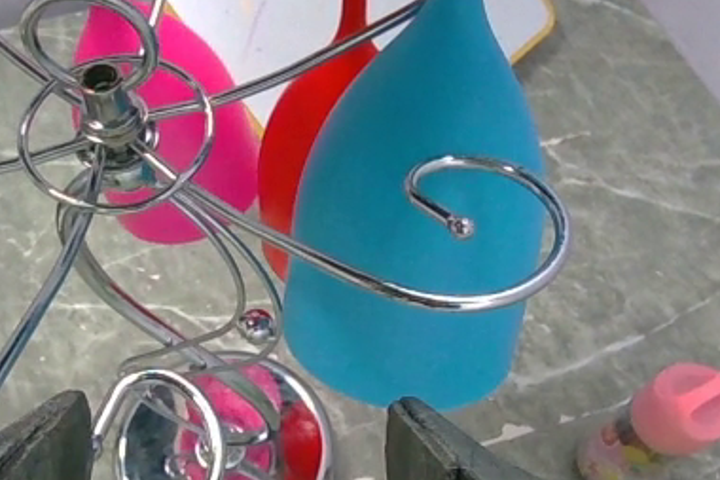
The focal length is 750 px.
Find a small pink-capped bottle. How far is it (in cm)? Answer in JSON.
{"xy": [684, 410], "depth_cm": 36.6}
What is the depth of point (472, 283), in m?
0.214
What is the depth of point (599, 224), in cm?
57.0
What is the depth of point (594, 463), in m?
0.454
